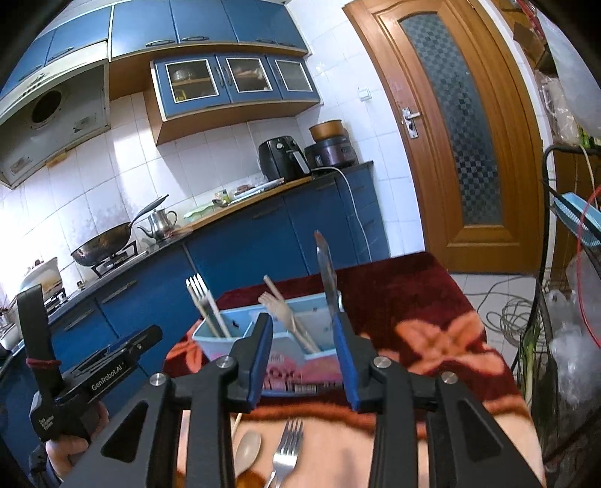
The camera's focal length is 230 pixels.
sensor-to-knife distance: 243 mm
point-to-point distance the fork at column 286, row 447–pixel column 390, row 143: 1522 mm
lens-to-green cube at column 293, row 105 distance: not visible
